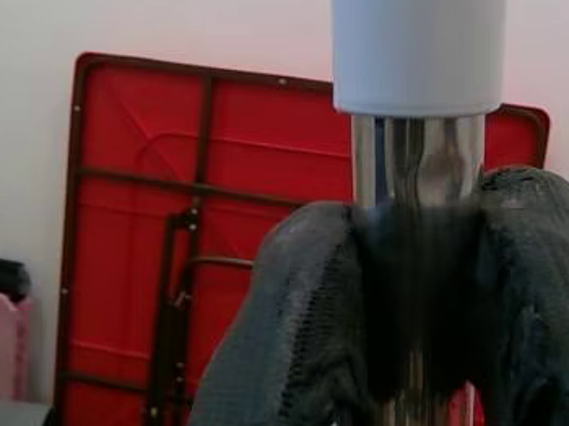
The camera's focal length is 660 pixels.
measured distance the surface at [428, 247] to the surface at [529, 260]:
0.014 m
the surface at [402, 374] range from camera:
0.087 m
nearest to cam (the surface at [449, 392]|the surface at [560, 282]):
the surface at [560, 282]
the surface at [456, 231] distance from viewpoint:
0.080 m
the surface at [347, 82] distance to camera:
0.079 m
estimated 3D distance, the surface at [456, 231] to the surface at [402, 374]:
0.021 m
